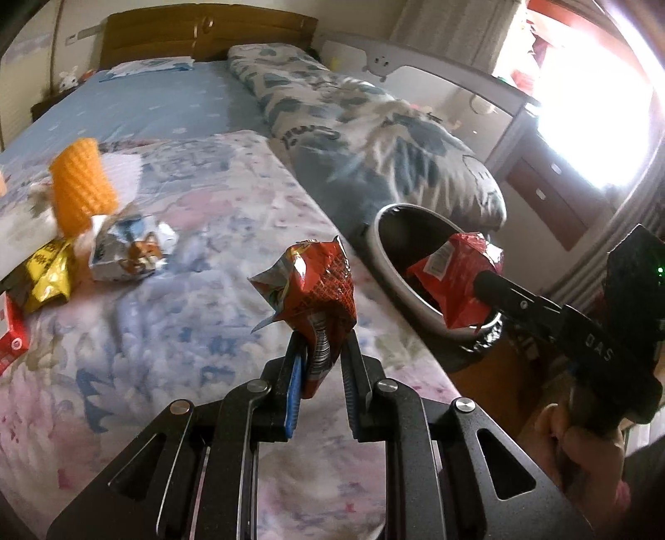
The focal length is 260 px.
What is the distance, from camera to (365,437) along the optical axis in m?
0.063

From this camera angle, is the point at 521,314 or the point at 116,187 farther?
the point at 116,187

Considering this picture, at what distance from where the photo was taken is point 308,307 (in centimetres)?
9.0

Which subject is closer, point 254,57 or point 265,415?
point 265,415

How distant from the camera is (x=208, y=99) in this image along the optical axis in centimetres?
72.5

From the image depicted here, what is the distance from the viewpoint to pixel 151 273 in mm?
182

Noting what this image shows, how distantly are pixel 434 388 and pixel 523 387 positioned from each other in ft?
4.619

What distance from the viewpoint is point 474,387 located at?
2.983ft

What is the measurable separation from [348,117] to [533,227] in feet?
4.426

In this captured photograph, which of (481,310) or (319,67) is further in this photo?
(319,67)

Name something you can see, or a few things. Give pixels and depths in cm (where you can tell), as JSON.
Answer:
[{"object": "yellow wrapper", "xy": [46, 274]}, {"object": "red packet", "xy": [453, 278], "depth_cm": 15.3}, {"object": "flowered bedspread", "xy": [187, 332], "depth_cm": 16.3}, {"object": "orange ribbed cup", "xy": [81, 187]}, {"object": "folded quilt", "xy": [374, 137], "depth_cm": 45.5}, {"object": "bin", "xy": [376, 239], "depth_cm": 26.4}]

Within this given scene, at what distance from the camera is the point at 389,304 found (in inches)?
9.14

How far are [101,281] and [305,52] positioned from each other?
225.7cm

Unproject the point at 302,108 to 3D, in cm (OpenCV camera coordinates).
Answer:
(-4.2, -39.3, 52.1)

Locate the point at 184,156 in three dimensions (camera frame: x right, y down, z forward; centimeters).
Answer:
(-19.3, -16.4, 30.0)

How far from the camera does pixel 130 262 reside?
0.155 meters

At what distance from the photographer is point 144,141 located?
0.424m

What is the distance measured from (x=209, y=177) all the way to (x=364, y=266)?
216 millimetres
